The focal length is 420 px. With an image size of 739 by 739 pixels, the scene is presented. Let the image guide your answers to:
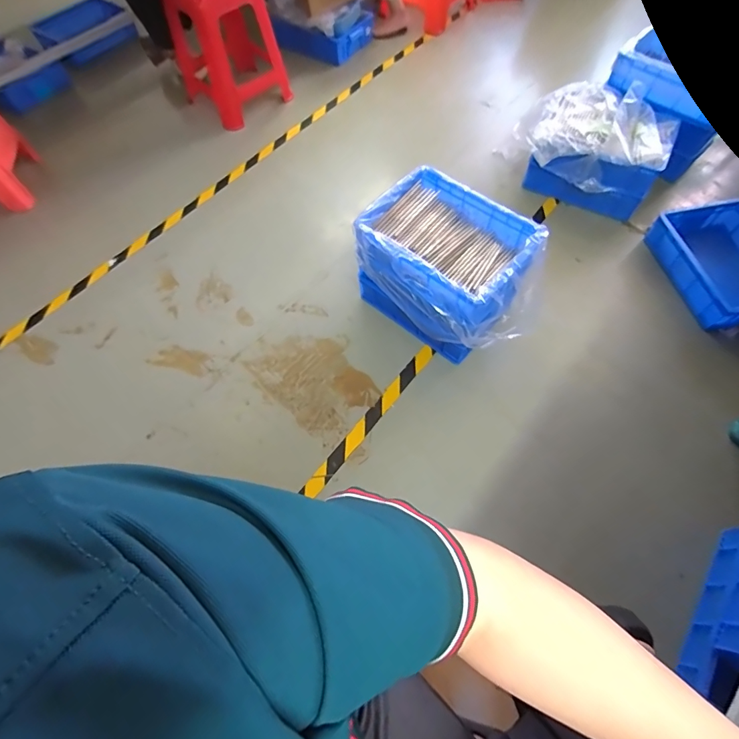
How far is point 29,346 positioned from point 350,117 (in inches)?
56.65

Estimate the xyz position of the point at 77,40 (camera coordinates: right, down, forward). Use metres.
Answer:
(-1.231, -1.390, 1.757)

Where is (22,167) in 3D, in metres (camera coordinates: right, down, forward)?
(-1.371, -0.800, 1.643)

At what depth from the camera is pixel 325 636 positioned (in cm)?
16.3

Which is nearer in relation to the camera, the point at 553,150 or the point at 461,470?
the point at 461,470

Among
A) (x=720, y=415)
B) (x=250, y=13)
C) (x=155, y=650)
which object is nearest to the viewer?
(x=155, y=650)

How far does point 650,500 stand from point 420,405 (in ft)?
2.087

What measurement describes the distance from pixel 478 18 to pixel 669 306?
66.48 inches

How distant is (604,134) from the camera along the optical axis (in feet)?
4.063

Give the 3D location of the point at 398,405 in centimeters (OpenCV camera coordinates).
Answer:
(8.6, 10.8, 123.5)

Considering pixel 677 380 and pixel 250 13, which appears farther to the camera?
pixel 250 13

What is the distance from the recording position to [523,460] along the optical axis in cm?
109.4

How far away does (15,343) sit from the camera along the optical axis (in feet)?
4.015

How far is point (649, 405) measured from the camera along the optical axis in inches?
46.52

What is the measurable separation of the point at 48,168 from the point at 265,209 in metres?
0.910

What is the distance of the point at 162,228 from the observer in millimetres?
1513

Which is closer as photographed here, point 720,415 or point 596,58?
point 720,415

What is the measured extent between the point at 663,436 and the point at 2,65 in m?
2.744

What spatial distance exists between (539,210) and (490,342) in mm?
662

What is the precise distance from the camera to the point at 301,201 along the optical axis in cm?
157.8

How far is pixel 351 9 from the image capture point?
1.714 meters

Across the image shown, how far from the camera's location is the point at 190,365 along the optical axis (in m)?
1.251

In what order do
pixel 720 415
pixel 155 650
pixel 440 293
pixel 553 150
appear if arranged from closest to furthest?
1. pixel 155 650
2. pixel 440 293
3. pixel 720 415
4. pixel 553 150
